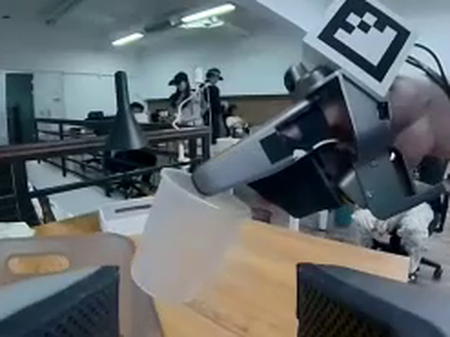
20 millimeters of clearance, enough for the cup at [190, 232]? no
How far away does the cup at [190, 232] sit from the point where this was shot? roughly 179 millimeters
